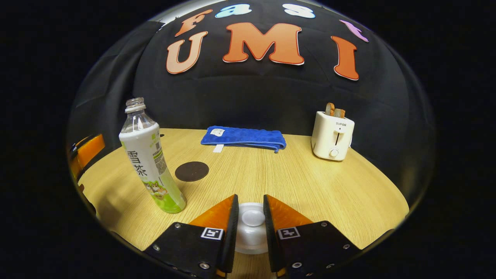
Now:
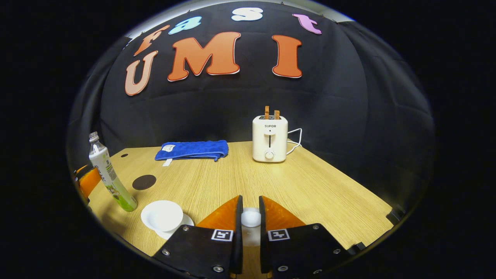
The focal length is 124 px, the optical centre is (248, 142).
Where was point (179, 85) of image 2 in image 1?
[236, 68]
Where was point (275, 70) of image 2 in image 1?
[336, 69]
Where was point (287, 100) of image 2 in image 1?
[344, 100]
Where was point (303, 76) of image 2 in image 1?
[360, 80]
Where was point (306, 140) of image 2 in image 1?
[354, 143]
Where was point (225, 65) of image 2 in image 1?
[289, 55]
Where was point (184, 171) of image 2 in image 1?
[242, 160]
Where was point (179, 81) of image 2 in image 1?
[237, 63]
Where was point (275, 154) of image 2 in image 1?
[338, 153]
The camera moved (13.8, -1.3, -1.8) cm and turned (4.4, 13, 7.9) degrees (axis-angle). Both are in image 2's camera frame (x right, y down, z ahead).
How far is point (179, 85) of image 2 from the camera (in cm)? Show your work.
In image 1: (236, 68)
Lens distortion: too large to triangulate
Depth by eye ≈ 52.3 cm
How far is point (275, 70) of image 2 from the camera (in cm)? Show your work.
In image 1: (336, 69)
Lens distortion: too large to triangulate
Depth by eye ≈ 52.8 cm
